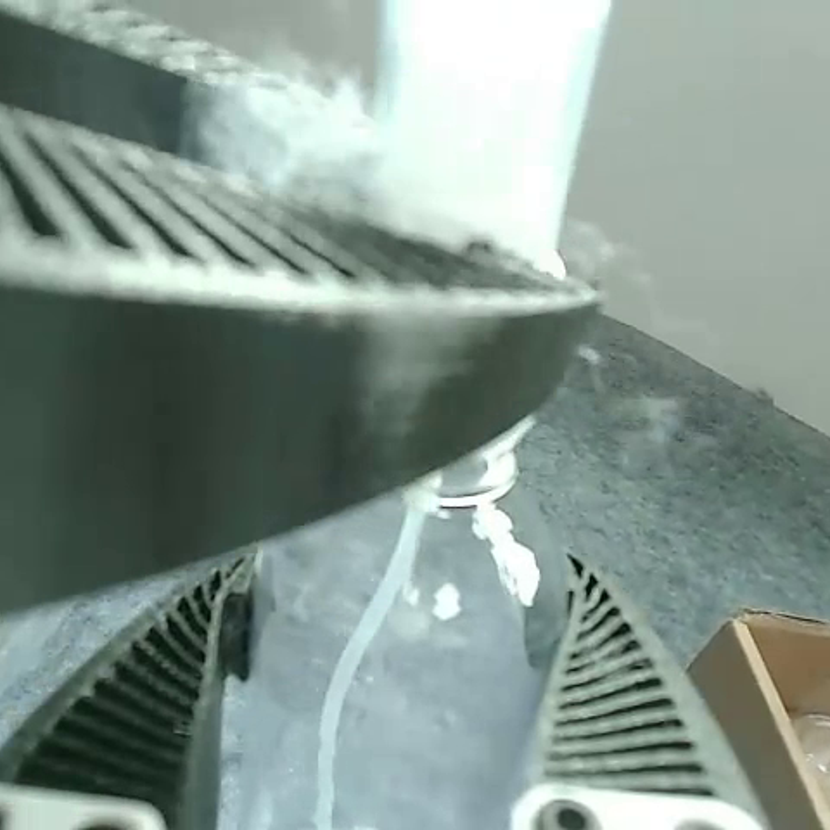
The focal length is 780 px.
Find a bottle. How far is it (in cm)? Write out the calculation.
Pixel: (393, 687)
Endpoints: (255, 626), (564, 626)
Size in pixels = 564 - 255 = 309 px
True size ~ 4.0 cm
Distance from the camera = focal length * true size / size in pixels = 780 * 4.0 / 309 = 10.1 cm
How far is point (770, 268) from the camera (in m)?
0.406
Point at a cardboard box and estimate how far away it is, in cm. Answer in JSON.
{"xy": [778, 656], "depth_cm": 24.9}
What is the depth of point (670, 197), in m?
0.418
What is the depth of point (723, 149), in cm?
39.5
